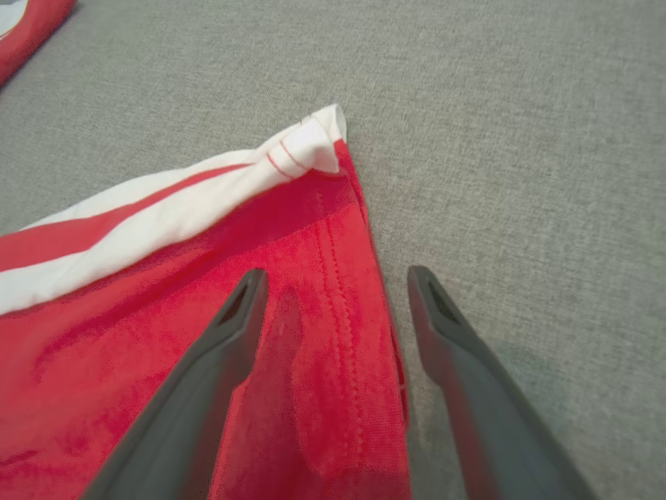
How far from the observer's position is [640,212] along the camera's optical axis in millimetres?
109

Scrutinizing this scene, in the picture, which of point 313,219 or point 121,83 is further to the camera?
point 121,83

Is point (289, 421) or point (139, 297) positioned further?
point (139, 297)

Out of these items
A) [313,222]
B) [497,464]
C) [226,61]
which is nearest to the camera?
[497,464]

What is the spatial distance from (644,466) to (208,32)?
0.838 ft

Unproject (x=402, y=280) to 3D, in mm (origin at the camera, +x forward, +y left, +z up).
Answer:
(120, -24, -10)

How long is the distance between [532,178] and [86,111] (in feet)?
0.756

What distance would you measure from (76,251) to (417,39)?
0.174 m

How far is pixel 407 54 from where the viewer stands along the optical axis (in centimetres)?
15.3

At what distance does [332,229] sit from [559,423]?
0.294 ft

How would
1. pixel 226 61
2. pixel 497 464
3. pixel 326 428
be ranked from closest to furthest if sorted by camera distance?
pixel 497 464 < pixel 326 428 < pixel 226 61

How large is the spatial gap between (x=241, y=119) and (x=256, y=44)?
0.159 ft

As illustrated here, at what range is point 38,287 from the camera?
0.464 ft

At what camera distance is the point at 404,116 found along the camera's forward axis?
5.58 inches

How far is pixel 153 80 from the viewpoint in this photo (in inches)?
7.48

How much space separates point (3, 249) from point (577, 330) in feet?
0.777

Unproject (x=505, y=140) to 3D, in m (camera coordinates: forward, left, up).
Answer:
(0.128, -0.063, 0.040)

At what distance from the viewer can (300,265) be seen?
128 mm

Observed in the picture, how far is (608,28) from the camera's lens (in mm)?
136

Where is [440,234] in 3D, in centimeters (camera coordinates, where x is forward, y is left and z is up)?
(12.2, -3.7, 0.5)

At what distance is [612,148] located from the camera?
118 mm

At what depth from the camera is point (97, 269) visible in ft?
0.438

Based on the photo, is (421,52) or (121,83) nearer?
(421,52)
